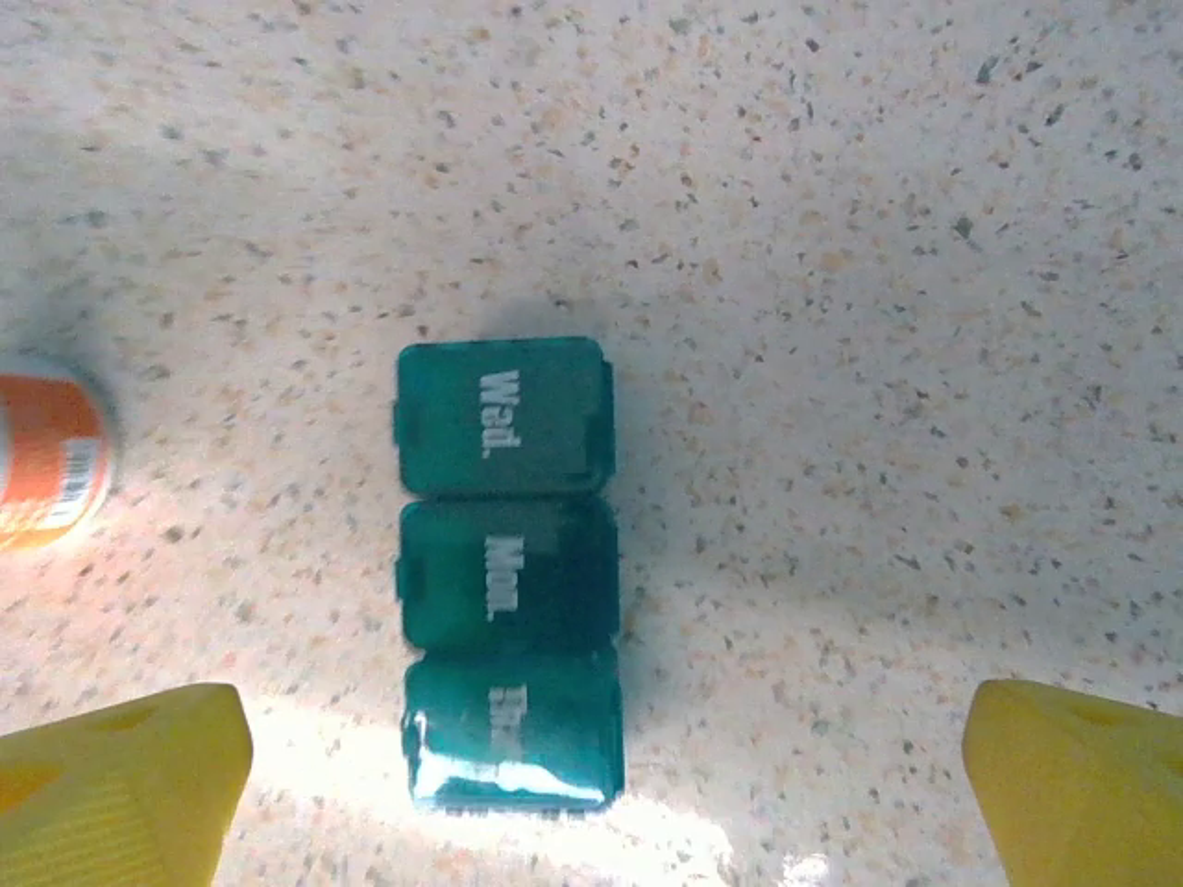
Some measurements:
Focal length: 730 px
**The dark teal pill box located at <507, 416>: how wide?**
Somewhere near 2.8 centimetres.

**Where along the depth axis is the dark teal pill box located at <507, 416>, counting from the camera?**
Maybe 13.1 centimetres.

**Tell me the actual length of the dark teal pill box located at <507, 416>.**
4.0 centimetres or so.

